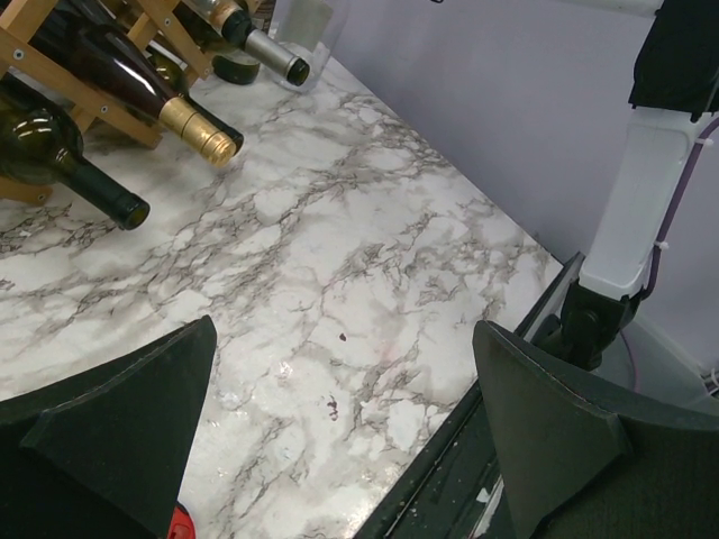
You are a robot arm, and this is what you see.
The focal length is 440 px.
To bring the wine bottle at x=79, y=36 and the gripper together by moving only the gripper, which way should it go in the camera view: left or right?
a: right
b: left
b
Is the wine bottle at x=79, y=36 inside a full-height crop that spans from the image's left edge to the gripper?
a: no
b: yes
b
If the camera rolled a full turn around its lens axis, which side of the image would the wine rack at x=58, y=81 be on, right or left?
a: left
b: right
a
Which way should the wine rack at x=58, y=81 slide to get farther from the centre of the photo, right or left?
a: right
b: left
b
